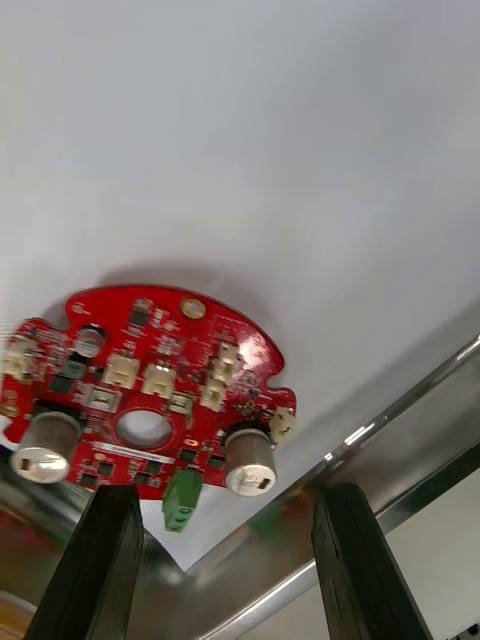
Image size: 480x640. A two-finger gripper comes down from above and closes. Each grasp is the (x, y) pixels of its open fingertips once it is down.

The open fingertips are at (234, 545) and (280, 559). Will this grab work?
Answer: No

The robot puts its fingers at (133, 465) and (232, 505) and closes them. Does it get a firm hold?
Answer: Yes

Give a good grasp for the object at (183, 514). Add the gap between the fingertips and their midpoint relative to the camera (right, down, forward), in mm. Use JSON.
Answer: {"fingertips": [[143, 477], [217, 502]], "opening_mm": 31, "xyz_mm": [-18, 66, 143]}

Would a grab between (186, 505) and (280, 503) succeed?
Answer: No

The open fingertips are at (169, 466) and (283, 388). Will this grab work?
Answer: No

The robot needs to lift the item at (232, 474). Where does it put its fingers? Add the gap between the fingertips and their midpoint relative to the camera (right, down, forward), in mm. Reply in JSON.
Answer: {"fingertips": [[213, 418], [292, 464]], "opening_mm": 37, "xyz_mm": [8, 45, 132]}

